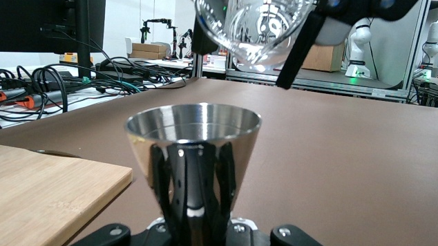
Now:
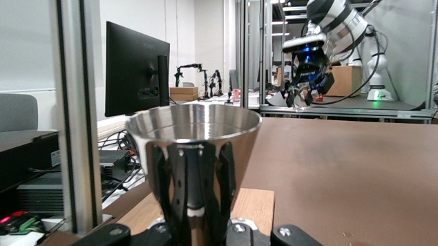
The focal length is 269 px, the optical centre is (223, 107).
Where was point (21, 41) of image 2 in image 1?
out of view
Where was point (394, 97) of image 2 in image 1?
[373, 75]
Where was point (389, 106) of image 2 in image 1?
[367, 83]
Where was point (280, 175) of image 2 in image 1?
hidden
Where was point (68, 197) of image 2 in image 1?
out of view
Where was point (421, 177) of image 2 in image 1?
[372, 164]
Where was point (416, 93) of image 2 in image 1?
[396, 73]
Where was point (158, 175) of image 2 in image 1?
on the gripper
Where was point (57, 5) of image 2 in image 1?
out of view
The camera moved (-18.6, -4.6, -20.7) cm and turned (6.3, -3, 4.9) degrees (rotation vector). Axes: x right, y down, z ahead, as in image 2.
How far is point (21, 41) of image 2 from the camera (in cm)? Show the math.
Match in image 1: out of view, so can't triangulate
Depth ≈ 214.9 cm
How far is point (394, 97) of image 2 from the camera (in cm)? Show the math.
Match in image 1: (373, 75)
Lens distortion: small
With the camera's turn undone = (373, 75) rotated by (-6.3, 3, -4.9) degrees = (388, 91)
Disparity in x = 388 − 394 = -6 px, too small to triangulate
Depth ≈ 249.8 cm
